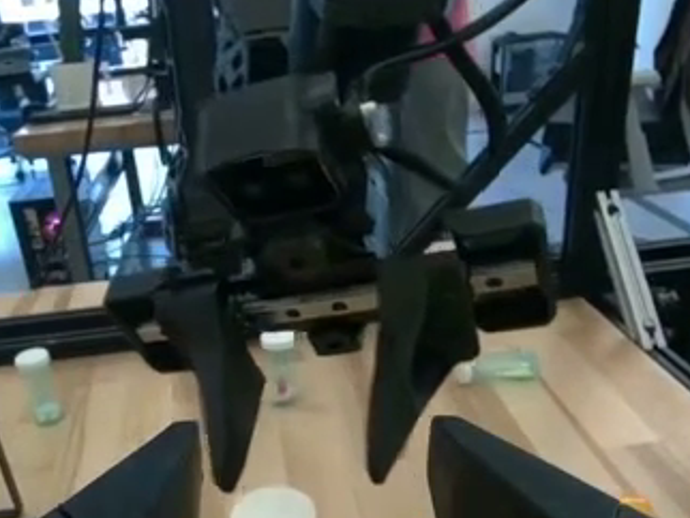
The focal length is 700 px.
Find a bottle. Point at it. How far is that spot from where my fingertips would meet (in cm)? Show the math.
Where the fingertips would meet: pixel (313, 451), depth: about 11.0 cm
Bottle: pixel (35, 358), depth: about 57.1 cm
Forward = object depth - fingertip depth = 57.1 - 11.0 = 46.1 cm
Right of the fingertips: about -18.6 cm
Down from the fingertips: about 0.5 cm
Straight-line distance = sqrt(forward^2 + right^2 + down^2) = sqrt(46.1^2 + (-18.6)^2 + 0.5^2) = 49.7 cm
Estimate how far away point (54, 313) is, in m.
0.739
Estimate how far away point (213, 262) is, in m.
0.305
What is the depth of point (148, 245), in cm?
274.8
